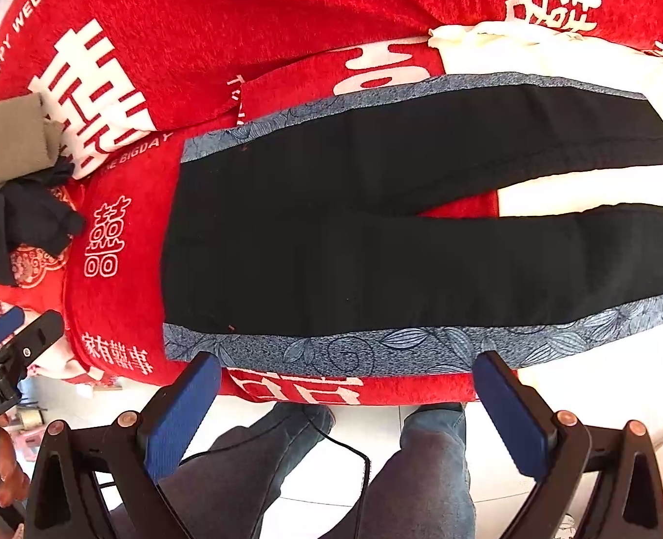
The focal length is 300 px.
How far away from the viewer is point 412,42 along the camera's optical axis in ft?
1.17

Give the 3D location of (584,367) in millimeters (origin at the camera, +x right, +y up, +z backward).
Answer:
(290, -115, -239)

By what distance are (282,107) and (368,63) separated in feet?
0.49

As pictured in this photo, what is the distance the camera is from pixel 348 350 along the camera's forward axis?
0.31 meters

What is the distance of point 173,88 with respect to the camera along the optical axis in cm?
42.3

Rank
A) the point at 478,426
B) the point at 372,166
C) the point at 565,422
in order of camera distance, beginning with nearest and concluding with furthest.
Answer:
the point at 565,422 → the point at 372,166 → the point at 478,426

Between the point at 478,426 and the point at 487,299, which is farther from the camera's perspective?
the point at 478,426

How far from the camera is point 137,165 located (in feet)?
1.68

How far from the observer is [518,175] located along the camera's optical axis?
0.26m

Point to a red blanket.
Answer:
(280, 9)

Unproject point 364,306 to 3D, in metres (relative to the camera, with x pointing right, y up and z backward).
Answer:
(0.033, -0.036, -0.294)

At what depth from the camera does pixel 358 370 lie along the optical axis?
0.31m

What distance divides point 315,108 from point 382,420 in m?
0.75

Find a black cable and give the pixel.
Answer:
(367, 469)

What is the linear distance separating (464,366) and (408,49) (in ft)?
1.47

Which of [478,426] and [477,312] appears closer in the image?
[477,312]

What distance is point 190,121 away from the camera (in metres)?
0.47

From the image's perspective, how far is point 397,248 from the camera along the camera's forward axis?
0.28 metres

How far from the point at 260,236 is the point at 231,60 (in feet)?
1.02
